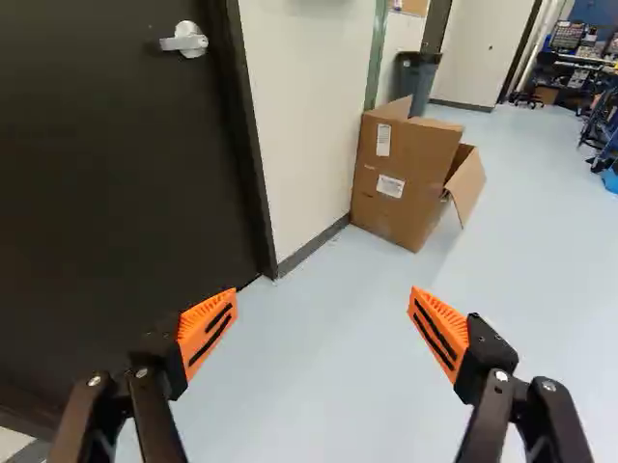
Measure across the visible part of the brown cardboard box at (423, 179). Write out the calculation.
Real size ≈ 75.7 cm
Endpoints: (359, 149), (474, 204)
Size in the image = sqrt((474 - 359)^2 + (204 - 149)^2) = 127 px
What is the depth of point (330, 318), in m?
1.071
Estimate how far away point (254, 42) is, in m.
0.640
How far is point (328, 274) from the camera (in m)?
1.284
